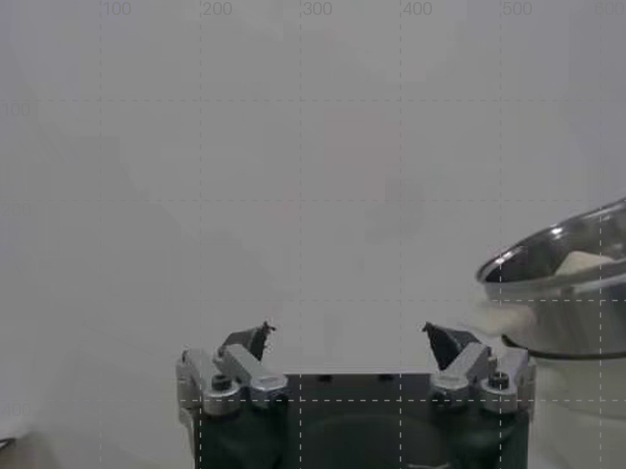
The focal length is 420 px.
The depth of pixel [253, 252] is 26 inches.
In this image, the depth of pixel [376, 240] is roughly 27 inches.
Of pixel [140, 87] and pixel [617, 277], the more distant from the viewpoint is pixel [140, 87].
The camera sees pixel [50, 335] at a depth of 24 inches.
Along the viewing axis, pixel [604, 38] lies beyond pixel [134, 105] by 6 inches.
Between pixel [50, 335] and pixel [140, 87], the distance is 15 inches.
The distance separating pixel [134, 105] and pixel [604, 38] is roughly 34 inches.
